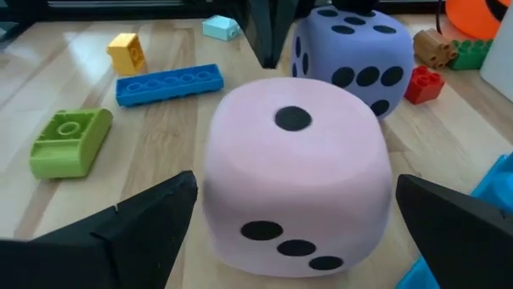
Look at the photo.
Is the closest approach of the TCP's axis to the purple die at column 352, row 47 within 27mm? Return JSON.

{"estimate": false}

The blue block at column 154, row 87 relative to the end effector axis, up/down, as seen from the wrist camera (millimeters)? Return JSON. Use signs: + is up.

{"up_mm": 9}

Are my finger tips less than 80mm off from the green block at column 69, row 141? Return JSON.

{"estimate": false}

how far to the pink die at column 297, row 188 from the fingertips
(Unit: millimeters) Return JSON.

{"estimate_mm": 11}

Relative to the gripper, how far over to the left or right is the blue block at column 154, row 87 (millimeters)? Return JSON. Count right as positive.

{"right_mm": -120}

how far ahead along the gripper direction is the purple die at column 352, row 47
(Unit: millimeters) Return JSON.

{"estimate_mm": 86}

